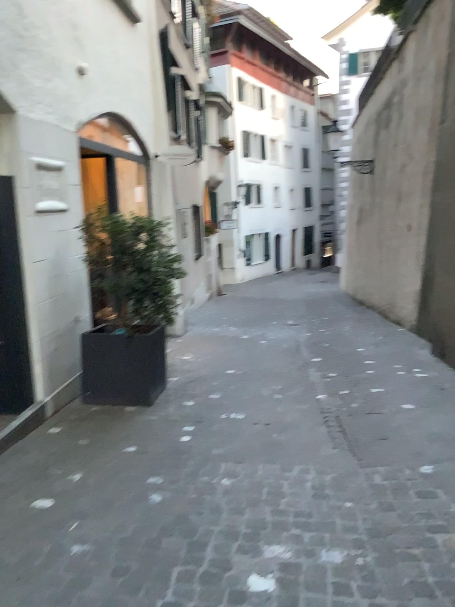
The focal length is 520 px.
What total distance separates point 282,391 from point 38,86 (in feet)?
10.6

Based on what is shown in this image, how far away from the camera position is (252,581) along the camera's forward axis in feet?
6.90

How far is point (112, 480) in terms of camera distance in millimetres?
3002

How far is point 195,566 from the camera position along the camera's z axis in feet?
7.23

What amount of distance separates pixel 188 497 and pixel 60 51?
12.0 feet

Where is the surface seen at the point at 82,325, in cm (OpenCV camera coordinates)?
(-131, 20, 472)

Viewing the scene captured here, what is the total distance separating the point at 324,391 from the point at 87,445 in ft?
7.09

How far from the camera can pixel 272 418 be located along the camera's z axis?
4071 millimetres

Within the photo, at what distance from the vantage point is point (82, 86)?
4.76 m

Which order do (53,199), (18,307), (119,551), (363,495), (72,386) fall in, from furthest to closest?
1. (72,386)
2. (53,199)
3. (18,307)
4. (363,495)
5. (119,551)

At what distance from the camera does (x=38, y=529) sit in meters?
2.47

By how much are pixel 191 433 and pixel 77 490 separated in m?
1.05

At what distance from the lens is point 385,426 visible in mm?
3827

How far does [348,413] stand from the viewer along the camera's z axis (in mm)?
4121

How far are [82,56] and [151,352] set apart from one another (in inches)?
110

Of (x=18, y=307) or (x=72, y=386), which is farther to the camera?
(x=72, y=386)

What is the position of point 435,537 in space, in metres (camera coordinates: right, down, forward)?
(0.94, 1.06, 2.41)

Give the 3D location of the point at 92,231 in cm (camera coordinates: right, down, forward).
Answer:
(-116, -62, 447)

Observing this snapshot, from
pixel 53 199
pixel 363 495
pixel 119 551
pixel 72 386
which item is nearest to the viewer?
pixel 119 551

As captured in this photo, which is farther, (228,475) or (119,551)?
(228,475)

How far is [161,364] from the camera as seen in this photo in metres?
4.60

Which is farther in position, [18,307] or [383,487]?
[18,307]

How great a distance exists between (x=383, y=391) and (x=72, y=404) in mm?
2680
